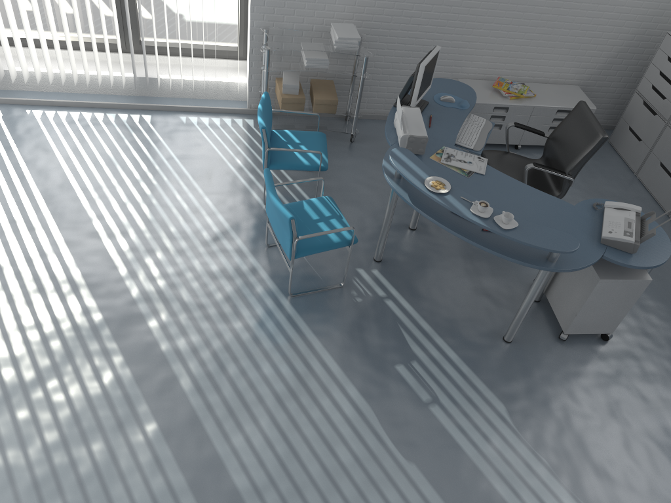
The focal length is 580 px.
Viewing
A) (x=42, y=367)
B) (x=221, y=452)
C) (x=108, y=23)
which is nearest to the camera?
(x=221, y=452)

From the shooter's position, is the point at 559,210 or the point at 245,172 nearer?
the point at 559,210

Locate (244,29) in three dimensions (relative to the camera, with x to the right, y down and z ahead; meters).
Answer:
(-0.85, -2.06, 5.39)

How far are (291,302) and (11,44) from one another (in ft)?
12.1

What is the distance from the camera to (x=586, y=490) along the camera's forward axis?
3.15m

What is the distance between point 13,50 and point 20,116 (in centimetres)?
77

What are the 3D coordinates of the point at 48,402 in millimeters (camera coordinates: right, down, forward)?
(-1539, 809, 3113)

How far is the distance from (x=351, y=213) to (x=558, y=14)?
8.64ft

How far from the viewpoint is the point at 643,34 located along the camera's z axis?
5.38 m

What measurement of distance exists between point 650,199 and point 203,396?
4.29 meters

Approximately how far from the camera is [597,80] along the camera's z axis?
5666mm

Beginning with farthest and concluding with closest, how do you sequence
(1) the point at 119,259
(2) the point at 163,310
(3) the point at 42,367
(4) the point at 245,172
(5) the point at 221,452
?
(4) the point at 245,172, (1) the point at 119,259, (2) the point at 163,310, (3) the point at 42,367, (5) the point at 221,452

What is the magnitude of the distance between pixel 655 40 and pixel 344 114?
3.05 meters

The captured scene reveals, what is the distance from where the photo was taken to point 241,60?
5.59 metres

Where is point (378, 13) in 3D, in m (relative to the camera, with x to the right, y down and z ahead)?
(0.36, -2.01, 4.91)

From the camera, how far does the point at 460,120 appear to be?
4.31 m

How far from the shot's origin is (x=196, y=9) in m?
5.27

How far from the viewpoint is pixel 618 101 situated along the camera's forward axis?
5874mm

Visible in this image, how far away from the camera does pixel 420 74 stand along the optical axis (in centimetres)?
400

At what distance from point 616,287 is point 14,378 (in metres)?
3.53

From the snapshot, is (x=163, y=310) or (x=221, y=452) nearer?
(x=221, y=452)

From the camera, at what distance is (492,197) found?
367 centimetres

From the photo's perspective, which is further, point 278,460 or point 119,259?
point 119,259
